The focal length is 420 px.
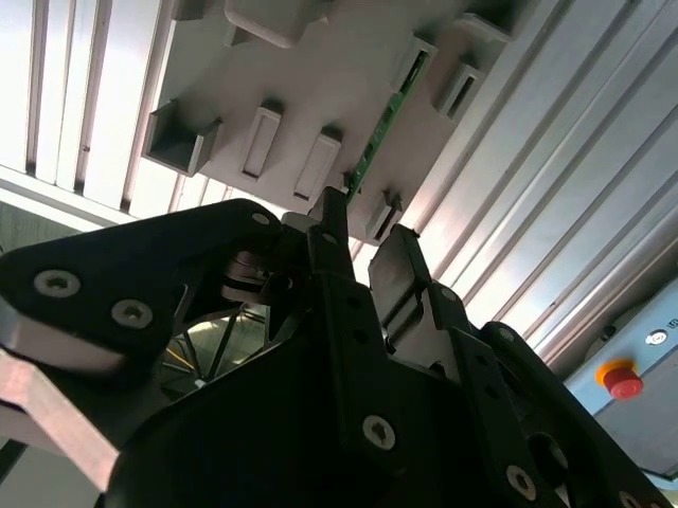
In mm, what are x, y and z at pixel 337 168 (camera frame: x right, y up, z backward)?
(0, 64, -328)

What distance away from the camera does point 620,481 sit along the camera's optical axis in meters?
0.084

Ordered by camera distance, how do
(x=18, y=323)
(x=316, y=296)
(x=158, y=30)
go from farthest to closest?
(x=158, y=30) > (x=316, y=296) > (x=18, y=323)

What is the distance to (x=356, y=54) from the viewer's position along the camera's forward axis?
0.285 m

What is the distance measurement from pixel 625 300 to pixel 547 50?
0.248 m

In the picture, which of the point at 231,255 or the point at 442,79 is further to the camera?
the point at 442,79

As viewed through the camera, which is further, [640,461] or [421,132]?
[640,461]

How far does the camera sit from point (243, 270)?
11.1 cm

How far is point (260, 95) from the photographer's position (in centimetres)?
30.1

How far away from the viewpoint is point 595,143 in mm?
316

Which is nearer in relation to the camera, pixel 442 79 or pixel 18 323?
pixel 18 323

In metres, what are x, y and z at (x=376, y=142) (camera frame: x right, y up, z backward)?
(0.028, 0.077, -0.297)

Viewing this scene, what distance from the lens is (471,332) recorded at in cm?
11.9

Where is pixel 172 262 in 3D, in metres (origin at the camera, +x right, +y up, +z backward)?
(-0.034, -0.002, -0.085)

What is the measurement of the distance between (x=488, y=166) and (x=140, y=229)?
29.6 cm

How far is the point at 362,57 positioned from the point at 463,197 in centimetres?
13.6

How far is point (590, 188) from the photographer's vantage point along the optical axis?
0.336 meters

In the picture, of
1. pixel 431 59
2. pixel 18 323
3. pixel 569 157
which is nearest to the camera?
pixel 18 323

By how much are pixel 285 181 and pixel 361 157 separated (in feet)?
0.209

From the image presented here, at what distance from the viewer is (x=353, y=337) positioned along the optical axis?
0.273 feet

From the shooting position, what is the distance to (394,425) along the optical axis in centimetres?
6.8

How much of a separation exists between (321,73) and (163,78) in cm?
11.4

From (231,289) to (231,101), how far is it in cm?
23.4
